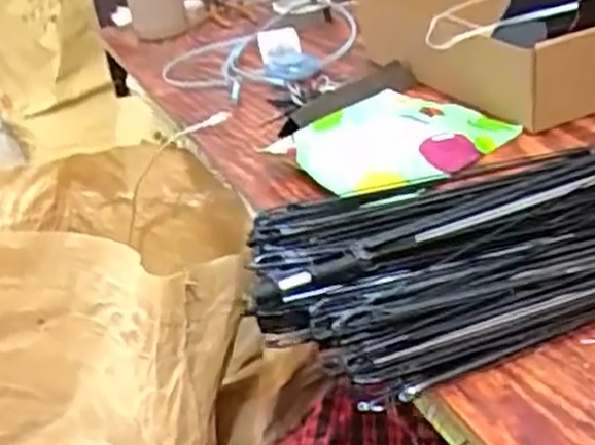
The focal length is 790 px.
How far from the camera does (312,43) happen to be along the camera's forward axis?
1136 millimetres

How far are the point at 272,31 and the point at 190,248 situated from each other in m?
0.317

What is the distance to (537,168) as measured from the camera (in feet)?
1.847

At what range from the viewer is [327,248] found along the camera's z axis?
0.524 metres

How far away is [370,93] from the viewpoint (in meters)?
0.853

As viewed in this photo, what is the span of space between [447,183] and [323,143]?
0.702 feet

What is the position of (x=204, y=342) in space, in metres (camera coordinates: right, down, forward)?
(-0.086, 0.112, 0.741)

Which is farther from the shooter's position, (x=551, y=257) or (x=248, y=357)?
(x=248, y=357)

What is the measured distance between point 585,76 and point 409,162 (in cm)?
22.2

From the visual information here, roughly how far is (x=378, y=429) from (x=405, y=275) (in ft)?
0.818

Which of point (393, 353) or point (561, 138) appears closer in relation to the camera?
point (393, 353)

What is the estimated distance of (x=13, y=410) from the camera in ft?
2.860

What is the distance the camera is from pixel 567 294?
1.552ft

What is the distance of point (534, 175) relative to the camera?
55.1 centimetres

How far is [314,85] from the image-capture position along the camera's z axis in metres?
0.939

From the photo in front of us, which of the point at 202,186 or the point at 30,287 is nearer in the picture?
the point at 30,287

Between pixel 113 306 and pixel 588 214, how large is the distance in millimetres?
470

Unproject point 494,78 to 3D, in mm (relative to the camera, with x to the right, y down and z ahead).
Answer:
(208, -152, 822)

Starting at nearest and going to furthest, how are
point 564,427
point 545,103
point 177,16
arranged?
point 564,427
point 545,103
point 177,16

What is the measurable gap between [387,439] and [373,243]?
254 millimetres

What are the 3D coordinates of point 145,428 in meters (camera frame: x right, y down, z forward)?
(-0.146, 0.199, 0.773)

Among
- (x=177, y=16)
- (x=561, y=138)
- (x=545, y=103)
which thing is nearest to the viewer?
(x=561, y=138)

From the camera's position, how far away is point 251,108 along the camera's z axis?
94.2 centimetres
